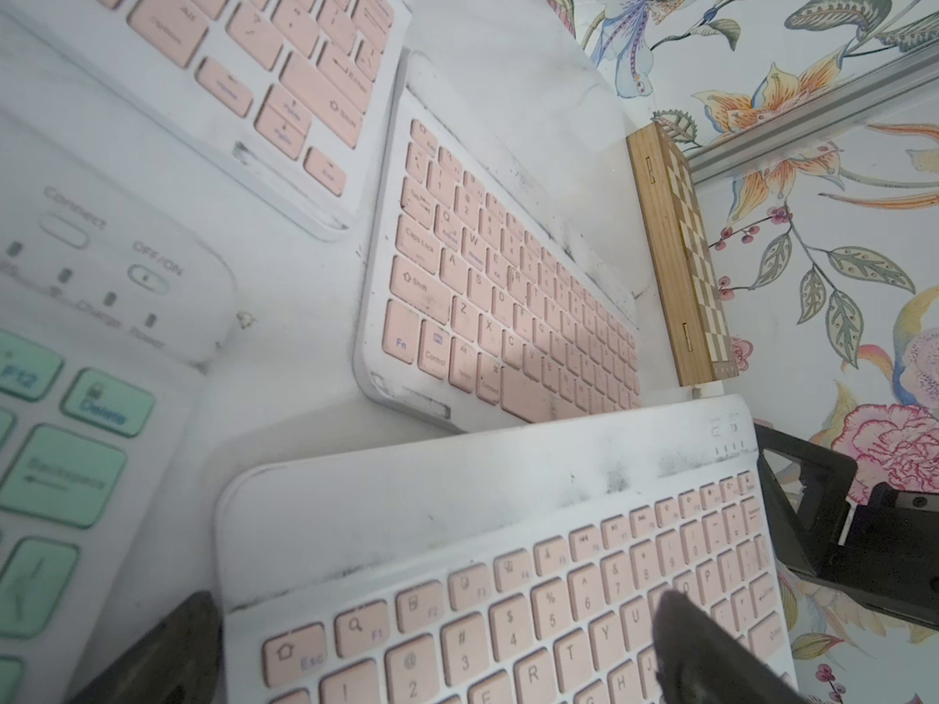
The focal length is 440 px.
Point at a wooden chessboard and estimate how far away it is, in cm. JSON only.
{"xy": [662, 179], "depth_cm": 42.2}
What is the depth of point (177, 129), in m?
0.109
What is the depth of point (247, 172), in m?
0.119
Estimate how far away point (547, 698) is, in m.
0.126
